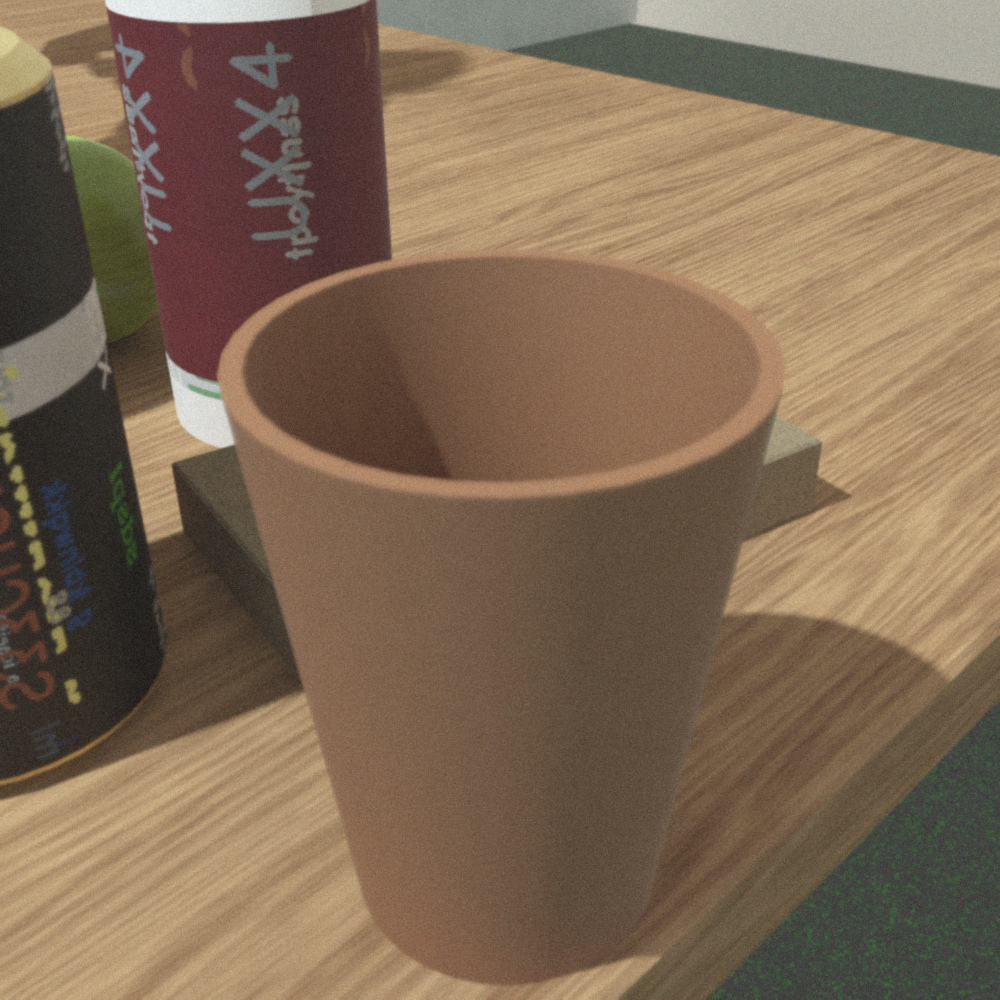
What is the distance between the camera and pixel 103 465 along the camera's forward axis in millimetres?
207

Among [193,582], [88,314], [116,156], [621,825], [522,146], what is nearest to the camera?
[621,825]

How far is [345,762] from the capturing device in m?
0.165

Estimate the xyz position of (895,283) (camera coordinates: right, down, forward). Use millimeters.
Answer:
(137, -75, 416)

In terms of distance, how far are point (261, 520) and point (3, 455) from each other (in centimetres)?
6.2

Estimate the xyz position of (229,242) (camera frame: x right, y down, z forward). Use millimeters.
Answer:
(-65, -62, 289)

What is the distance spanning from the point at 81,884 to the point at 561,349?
119 millimetres

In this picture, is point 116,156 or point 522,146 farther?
point 522,146

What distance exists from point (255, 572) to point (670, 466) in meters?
0.136

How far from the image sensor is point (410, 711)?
0.482 ft

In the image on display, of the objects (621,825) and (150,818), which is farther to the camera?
(150,818)

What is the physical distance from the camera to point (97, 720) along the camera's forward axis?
8.67 inches

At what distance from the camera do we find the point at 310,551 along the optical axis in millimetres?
139

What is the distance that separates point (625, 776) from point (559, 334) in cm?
6.8

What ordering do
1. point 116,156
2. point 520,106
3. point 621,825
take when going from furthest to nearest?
point 520,106, point 116,156, point 621,825

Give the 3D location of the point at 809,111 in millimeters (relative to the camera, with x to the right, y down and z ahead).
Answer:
(1057, -1327, 4102)

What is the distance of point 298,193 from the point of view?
28.5cm

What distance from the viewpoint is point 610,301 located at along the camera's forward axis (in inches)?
7.06

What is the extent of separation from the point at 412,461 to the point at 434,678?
0.057 metres

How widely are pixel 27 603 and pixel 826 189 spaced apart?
40.0 centimetres

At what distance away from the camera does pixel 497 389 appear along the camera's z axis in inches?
7.48

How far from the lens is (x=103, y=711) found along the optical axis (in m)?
0.221
